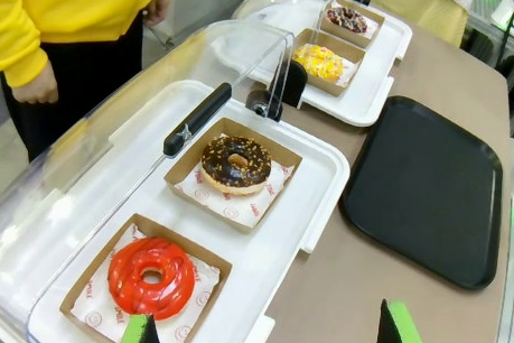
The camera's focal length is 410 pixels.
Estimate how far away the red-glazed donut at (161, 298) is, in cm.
42.9
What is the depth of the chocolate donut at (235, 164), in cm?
53.7
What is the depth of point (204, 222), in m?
0.495
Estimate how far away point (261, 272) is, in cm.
46.6
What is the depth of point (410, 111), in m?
0.706
